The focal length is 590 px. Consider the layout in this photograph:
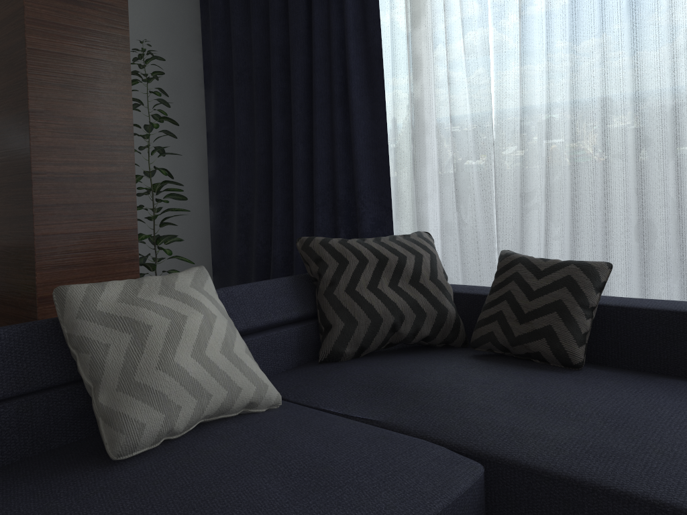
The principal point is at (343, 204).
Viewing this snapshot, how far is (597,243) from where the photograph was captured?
2.61 m

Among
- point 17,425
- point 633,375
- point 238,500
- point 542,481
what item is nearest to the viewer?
point 238,500

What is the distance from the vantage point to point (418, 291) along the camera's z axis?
2.18 meters

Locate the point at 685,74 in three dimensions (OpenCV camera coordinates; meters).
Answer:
(1.37, -0.52, 2.37)

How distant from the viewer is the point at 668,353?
184 centimetres

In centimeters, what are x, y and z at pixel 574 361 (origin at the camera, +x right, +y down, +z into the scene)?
(71, 48, 182)

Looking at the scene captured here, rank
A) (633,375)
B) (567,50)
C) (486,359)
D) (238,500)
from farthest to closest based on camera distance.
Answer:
(567,50) → (486,359) → (633,375) → (238,500)

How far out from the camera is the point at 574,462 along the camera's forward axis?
1251 millimetres

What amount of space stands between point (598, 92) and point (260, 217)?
220 centimetres

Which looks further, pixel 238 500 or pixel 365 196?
pixel 365 196

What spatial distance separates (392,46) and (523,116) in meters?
0.90

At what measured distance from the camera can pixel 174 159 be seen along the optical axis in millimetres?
4079

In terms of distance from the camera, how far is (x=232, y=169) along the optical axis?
4151 millimetres

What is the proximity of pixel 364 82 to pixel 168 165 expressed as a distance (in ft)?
5.06

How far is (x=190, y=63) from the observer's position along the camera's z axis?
4198mm

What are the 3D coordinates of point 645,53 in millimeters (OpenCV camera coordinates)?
(1239, -622, 2434)

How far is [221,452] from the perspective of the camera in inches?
52.3

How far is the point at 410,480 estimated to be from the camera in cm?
121

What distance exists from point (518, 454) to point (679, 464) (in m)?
0.31

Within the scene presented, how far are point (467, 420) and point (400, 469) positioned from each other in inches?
11.2

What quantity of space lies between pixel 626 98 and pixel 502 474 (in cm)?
183

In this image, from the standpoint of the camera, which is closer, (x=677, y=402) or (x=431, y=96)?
(x=677, y=402)

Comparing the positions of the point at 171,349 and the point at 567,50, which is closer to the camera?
the point at 171,349
